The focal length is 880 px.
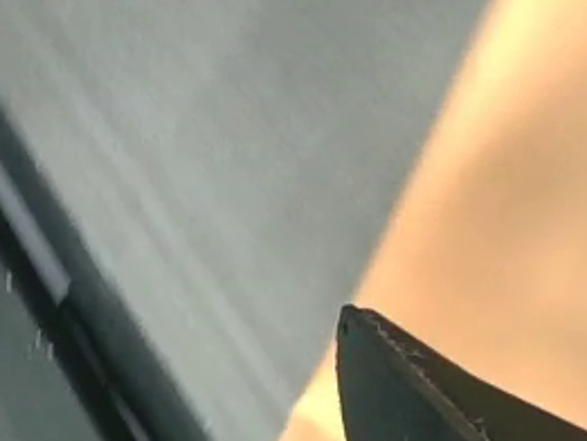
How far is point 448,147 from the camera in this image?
0.580 feet

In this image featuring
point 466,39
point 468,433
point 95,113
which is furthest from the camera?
point 95,113

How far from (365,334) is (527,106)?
5.8cm

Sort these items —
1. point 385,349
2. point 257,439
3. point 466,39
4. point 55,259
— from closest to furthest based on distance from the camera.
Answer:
1. point 385,349
2. point 466,39
3. point 257,439
4. point 55,259

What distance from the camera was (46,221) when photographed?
0.275 meters

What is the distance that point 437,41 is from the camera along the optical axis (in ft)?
0.575

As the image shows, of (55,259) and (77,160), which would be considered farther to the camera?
(55,259)

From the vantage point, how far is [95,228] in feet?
0.824

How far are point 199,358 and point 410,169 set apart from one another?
0.082m

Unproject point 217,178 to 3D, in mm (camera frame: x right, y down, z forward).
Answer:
(-19, -10, 217)

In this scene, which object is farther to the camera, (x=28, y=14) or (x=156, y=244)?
(x=28, y=14)

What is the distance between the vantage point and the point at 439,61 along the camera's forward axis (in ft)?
0.577

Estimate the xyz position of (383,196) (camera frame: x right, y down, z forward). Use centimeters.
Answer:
(1.8, -0.5, 18.8)

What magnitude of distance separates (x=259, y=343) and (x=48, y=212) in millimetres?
96

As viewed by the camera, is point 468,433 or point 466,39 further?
point 466,39

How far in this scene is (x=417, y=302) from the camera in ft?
0.611

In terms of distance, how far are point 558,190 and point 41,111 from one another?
157mm

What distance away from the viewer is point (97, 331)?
266 mm

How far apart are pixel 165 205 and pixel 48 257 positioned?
68 millimetres

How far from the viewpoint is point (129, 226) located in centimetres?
24.1

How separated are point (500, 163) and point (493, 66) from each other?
1.8cm

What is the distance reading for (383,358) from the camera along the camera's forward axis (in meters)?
0.124

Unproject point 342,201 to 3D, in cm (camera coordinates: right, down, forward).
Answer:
(1.0, -0.4, 19.5)
